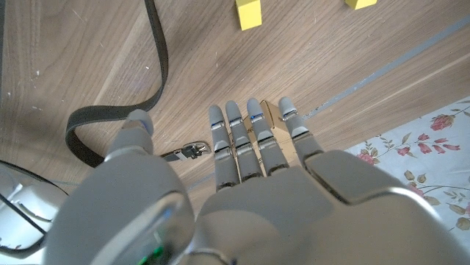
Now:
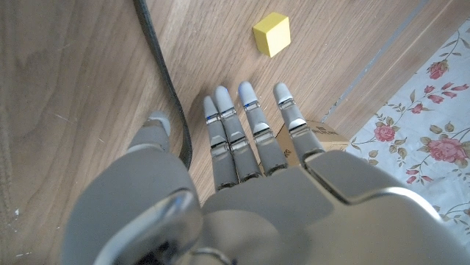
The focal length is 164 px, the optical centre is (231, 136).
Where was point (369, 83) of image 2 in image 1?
[358, 104]
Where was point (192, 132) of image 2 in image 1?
[173, 71]
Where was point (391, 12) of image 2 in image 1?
[389, 38]
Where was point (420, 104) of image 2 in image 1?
[408, 148]
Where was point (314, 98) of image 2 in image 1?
[294, 92]
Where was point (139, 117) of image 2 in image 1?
[131, 38]
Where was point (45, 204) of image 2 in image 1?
[56, 76]
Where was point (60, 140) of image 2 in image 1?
[73, 30]
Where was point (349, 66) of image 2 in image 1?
[335, 76]
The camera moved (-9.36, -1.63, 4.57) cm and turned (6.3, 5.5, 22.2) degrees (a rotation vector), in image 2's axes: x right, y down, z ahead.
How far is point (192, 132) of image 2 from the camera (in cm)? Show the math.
In image 1: (173, 71)
Lens distortion: small, but non-square pixels can throw off triangulation
Depth by eye ≈ 22.2 cm
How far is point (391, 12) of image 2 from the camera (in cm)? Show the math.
In image 1: (389, 38)
Lens distortion: small, but non-square pixels can throw off triangulation
Depth by eye ≈ 26.4 cm
